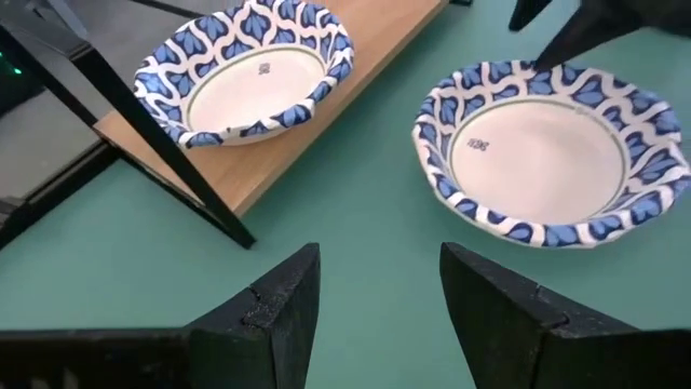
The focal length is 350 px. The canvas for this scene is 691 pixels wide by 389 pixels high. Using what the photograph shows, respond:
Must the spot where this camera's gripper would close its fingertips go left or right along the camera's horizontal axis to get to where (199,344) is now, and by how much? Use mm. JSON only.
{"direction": "left", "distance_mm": 26}

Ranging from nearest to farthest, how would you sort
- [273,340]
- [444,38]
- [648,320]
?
1. [273,340]
2. [648,320]
3. [444,38]

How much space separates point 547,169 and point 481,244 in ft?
0.299

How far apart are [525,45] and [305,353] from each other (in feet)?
1.422

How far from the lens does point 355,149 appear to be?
335mm

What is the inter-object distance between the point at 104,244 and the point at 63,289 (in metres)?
0.044

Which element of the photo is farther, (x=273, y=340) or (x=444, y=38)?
(x=444, y=38)

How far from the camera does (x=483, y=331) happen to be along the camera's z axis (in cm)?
8.0

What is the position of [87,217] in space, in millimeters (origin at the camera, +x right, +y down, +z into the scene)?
(-243, 18, 322)

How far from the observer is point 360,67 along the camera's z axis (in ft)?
1.084

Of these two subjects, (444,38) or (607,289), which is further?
(444,38)

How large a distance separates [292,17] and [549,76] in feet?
0.788

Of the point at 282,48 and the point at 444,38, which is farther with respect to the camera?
the point at 444,38

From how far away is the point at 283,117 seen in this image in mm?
237

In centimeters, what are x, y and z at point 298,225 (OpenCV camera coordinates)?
(-4.2, 2.3, 29.2)

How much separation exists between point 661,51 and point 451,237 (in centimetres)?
32.2

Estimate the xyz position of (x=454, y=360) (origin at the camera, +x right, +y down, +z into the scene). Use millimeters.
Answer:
(66, 102, 219)

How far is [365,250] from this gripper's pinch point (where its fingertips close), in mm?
163

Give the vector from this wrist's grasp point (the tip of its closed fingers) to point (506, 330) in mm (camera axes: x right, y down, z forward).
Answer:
(22, 7, -40)

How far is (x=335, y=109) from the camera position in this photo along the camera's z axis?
0.998ft

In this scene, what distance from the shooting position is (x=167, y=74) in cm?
30.4

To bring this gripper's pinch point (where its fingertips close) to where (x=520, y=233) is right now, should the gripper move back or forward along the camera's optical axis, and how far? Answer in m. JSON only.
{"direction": "forward", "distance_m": 0.103}

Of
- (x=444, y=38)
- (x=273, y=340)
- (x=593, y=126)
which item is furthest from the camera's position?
(x=444, y=38)

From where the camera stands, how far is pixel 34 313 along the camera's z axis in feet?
0.892

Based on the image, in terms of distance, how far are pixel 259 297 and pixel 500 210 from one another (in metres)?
0.243

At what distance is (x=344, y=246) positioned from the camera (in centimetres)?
27.5

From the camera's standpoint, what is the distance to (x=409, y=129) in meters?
0.342
